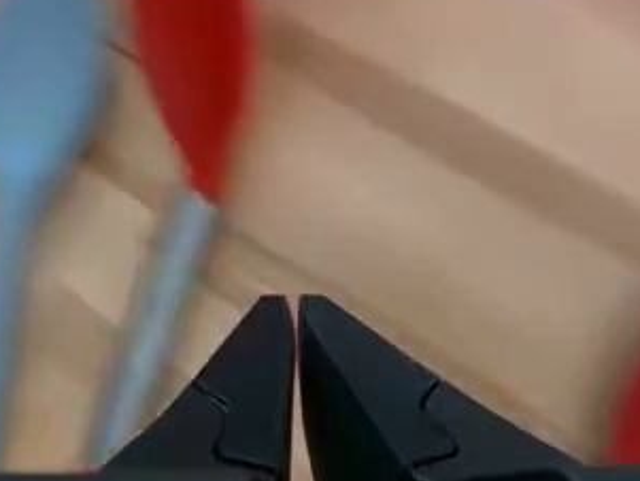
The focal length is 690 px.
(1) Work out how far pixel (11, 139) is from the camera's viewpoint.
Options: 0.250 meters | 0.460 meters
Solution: 0.250 meters
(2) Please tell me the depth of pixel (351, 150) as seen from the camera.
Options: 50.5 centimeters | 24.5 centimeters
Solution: 24.5 centimeters
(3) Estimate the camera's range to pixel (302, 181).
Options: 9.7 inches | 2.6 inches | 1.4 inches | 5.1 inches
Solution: 9.7 inches
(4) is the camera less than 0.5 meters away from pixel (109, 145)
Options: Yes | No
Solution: Yes
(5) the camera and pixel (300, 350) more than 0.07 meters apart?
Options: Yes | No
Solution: Yes
